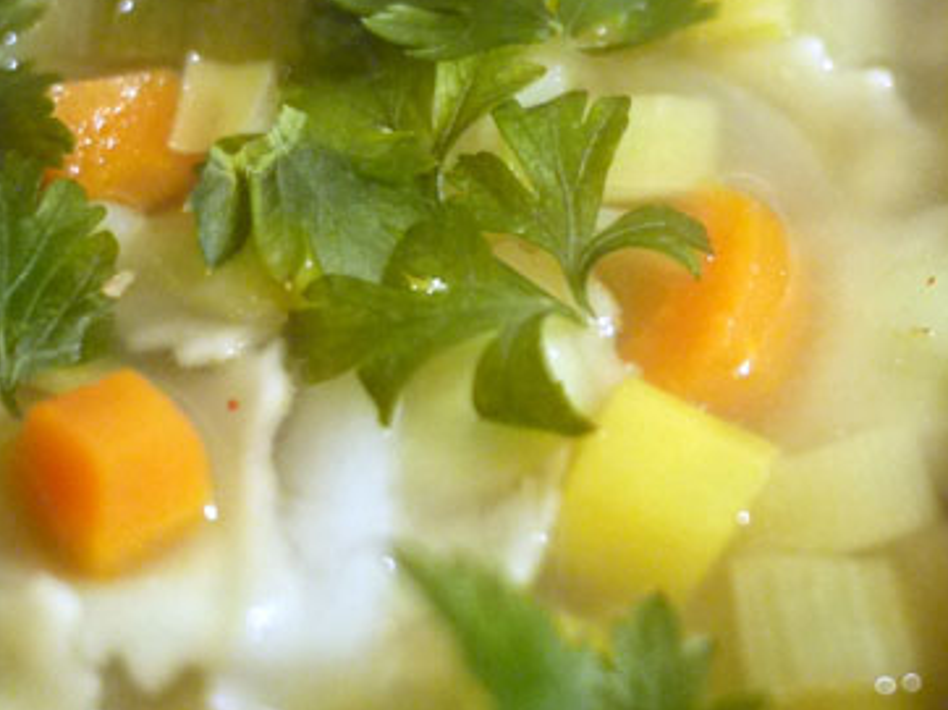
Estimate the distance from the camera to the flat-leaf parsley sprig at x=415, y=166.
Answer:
Roughly 9 inches
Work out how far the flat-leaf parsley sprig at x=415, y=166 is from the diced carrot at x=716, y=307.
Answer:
Roughly 1 inch
